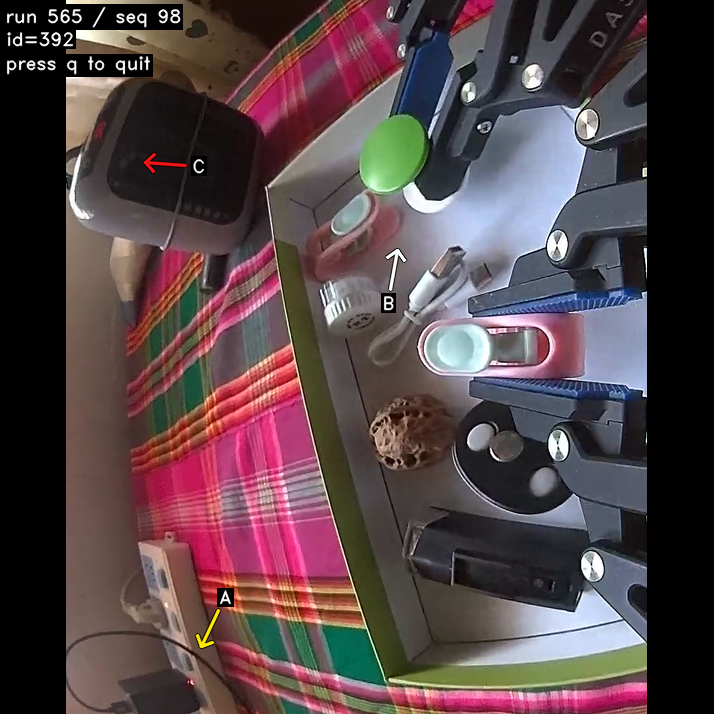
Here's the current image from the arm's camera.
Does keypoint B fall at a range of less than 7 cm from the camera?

no

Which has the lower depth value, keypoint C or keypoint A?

keypoint C

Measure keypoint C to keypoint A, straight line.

approx. 36.7 cm

